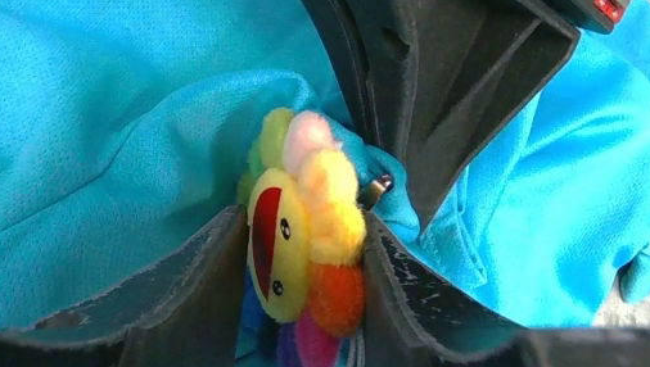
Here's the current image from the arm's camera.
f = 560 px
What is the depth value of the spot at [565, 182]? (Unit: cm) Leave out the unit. 20.5
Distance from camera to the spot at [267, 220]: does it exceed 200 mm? no
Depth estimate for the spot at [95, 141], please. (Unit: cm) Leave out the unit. 14.2
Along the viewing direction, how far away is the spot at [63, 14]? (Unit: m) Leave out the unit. 0.159
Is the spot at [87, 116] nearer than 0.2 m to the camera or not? yes
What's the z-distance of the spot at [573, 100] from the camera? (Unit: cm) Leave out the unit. 20.7
